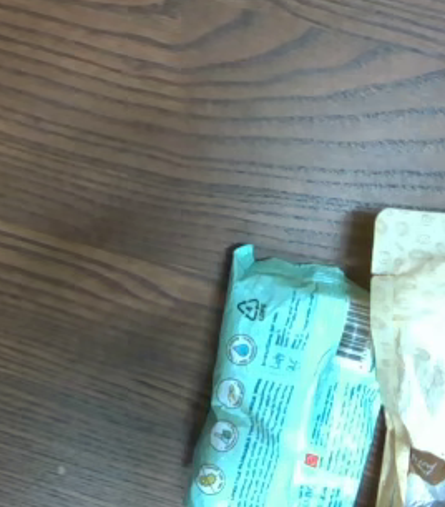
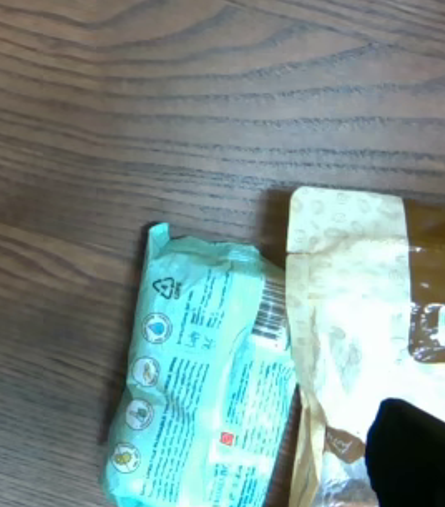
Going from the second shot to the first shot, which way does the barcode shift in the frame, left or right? right
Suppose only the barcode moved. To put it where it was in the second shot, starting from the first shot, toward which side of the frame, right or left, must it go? left
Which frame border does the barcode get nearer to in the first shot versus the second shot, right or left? right
